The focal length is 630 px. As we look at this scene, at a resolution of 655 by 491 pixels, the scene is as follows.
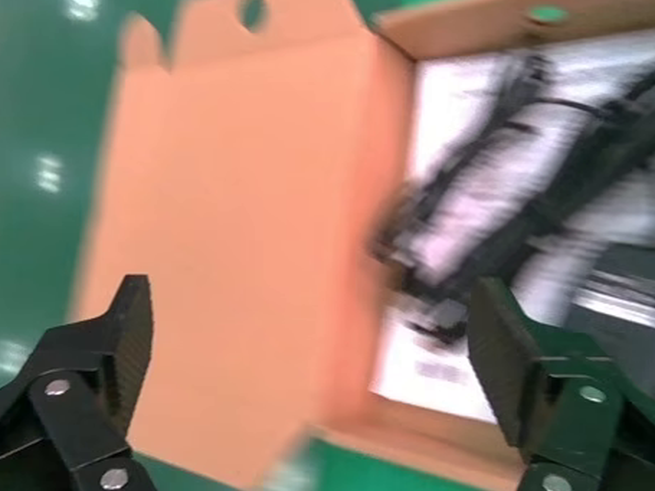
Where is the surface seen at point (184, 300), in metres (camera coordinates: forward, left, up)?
(0.407, 0.095, -0.036)

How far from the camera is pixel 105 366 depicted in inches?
4.79

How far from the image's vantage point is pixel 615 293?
285 millimetres

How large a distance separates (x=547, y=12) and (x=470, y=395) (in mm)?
197

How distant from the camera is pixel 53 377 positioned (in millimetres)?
111

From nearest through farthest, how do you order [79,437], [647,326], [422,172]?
[79,437] → [647,326] → [422,172]

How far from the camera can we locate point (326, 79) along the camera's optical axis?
373 mm

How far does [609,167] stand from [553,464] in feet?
0.77

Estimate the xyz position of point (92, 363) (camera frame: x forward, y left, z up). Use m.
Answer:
(0.118, 0.046, -0.023)

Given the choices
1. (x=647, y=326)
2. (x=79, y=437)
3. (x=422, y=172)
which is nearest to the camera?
(x=79, y=437)

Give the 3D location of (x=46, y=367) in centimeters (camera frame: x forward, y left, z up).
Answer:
(11.6, 5.4, -2.4)

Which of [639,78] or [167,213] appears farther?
[167,213]

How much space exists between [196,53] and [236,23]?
40 mm

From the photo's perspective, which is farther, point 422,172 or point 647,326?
point 422,172

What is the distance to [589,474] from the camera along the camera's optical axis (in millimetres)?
94

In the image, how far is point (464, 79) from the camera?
36.9cm

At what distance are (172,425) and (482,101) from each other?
0.896ft

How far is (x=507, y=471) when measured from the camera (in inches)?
11.60

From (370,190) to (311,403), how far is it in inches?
4.89

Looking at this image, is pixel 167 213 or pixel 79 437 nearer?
pixel 79 437

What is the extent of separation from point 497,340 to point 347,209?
0.21 m

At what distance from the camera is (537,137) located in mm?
335

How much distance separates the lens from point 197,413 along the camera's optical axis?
1.260 ft
